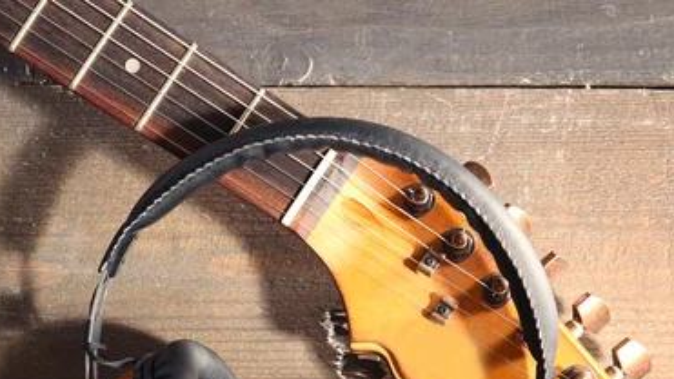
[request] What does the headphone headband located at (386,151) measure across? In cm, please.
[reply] About 13.9 cm.
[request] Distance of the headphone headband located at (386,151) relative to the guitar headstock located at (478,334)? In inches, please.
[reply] About 4.1 in.
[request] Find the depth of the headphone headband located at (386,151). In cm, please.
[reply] About 55.3 cm.
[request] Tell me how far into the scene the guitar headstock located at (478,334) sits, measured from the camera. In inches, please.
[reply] About 24.4 in.
